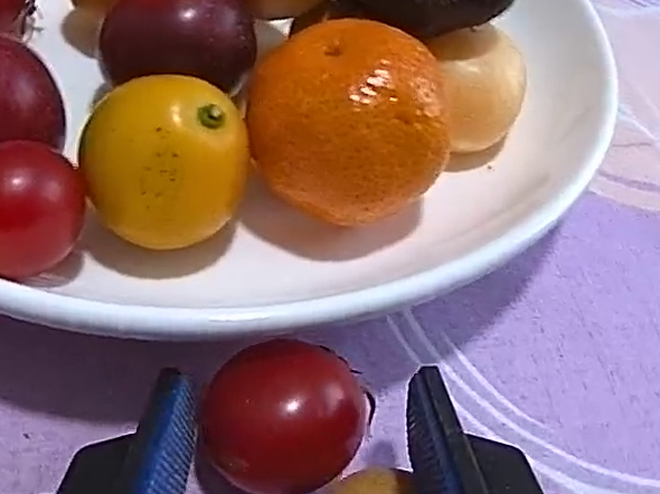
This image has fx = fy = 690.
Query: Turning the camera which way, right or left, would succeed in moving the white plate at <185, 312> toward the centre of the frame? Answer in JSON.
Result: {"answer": "left"}
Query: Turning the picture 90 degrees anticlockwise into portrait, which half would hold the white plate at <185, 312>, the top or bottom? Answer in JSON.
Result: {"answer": "bottom"}
